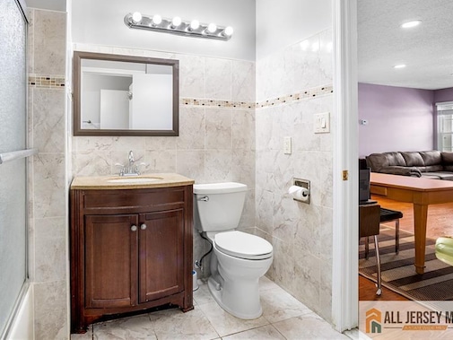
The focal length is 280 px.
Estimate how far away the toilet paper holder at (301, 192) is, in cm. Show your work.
Edge pixels: (300, 178), (300, 202)
Physical size: about 15.5 cm
Size in the image = 202 - 178 = 24 px
Depth = focal length * physical size / size in the image = 280 * 15.5 / 24 = 180.8 cm
